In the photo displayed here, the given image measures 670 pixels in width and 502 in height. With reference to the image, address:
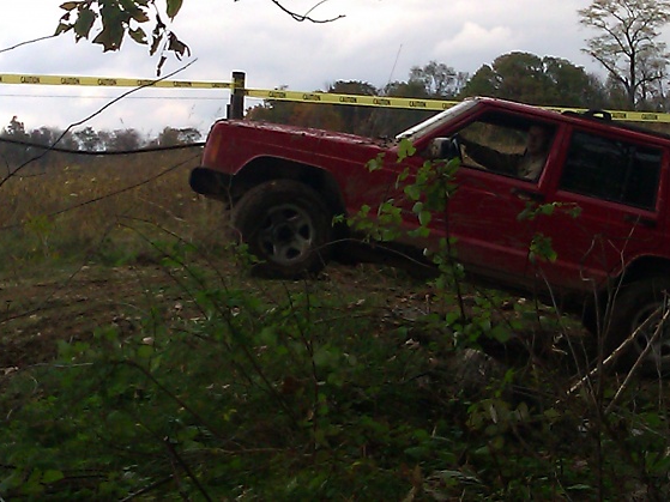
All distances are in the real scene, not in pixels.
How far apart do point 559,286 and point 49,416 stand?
12.0ft

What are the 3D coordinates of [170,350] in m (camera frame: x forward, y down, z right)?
(5.79, 0.52, -0.86)

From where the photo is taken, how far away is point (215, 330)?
445 centimetres

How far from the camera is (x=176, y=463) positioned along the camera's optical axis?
13.1ft

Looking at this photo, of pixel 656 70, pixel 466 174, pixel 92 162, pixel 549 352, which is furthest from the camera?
pixel 92 162

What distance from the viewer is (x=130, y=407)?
4693mm

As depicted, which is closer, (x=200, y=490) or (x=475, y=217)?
(x=200, y=490)

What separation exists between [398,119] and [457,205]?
15.0 ft

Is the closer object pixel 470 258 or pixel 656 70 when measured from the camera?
pixel 470 258

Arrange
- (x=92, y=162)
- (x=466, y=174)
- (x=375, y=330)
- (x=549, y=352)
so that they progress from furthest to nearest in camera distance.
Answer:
1. (x=92, y=162)
2. (x=466, y=174)
3. (x=375, y=330)
4. (x=549, y=352)

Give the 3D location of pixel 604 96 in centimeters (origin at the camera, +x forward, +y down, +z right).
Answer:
(1509, -215, 375)

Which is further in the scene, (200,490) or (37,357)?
(37,357)

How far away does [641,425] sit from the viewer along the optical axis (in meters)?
3.98

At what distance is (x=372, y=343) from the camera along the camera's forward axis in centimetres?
589

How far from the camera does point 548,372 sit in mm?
3739

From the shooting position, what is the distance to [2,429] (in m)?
5.17

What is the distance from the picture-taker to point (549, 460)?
13.6 feet

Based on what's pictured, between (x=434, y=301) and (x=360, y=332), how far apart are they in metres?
0.69

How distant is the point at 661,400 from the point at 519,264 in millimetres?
3388

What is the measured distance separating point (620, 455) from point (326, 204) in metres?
4.47

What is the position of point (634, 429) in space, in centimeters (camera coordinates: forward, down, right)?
(421, 69, 116)

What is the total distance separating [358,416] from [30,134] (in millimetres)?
7902

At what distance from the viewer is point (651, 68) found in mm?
11505
